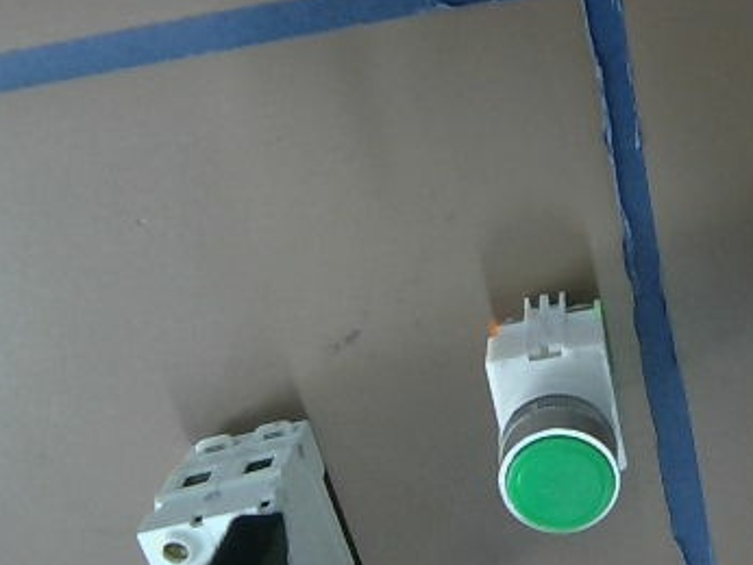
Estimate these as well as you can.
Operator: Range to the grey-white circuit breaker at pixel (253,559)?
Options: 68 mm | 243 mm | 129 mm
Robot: 129 mm
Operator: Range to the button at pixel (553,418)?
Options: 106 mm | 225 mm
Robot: 225 mm
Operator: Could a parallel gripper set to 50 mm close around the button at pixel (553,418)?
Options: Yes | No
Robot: Yes
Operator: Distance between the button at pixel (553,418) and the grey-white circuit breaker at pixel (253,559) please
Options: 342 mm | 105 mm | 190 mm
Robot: 105 mm
